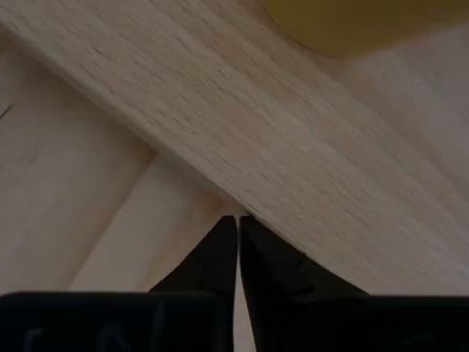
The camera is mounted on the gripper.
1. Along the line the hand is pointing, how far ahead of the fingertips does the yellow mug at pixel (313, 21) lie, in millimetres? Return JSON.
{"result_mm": 32}
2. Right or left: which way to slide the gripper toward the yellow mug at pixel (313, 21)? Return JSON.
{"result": "right"}
